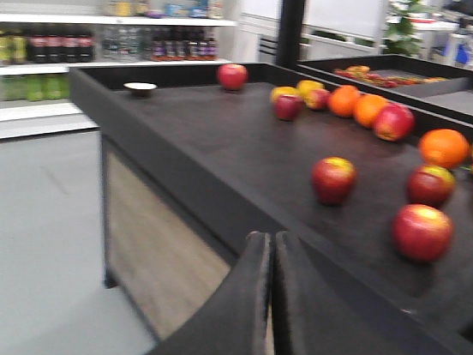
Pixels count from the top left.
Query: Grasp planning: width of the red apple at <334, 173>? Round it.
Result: 7 cm wide.
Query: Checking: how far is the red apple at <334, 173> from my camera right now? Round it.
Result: It's 71 cm away.
